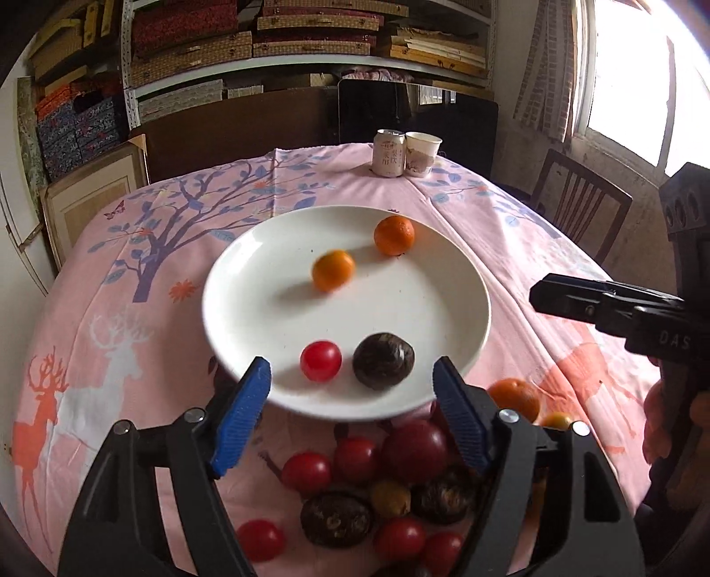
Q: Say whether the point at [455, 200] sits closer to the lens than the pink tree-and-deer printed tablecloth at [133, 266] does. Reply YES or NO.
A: NO
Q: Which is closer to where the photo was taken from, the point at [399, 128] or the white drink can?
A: the white drink can
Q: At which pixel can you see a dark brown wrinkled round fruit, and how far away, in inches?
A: [383, 361], 7.1 inches
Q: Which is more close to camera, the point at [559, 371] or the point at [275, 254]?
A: the point at [559, 371]
